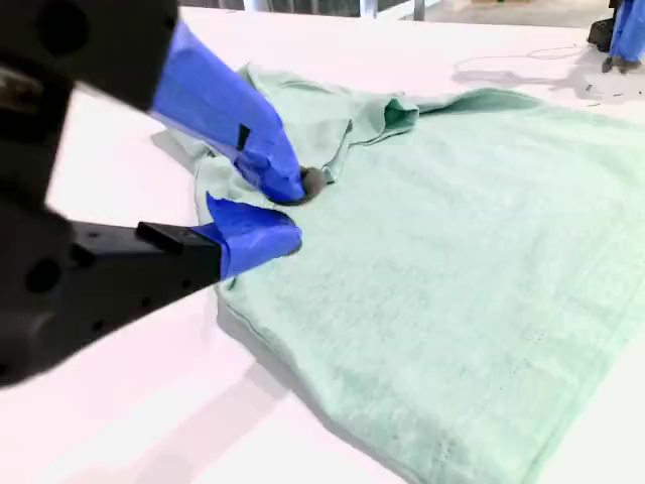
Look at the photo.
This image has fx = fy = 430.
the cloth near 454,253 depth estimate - 4.6 inches
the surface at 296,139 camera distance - 6.2 inches
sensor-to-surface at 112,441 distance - 3.2 inches
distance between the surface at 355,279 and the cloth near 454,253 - 1.1 inches
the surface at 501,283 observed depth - 4.2 inches
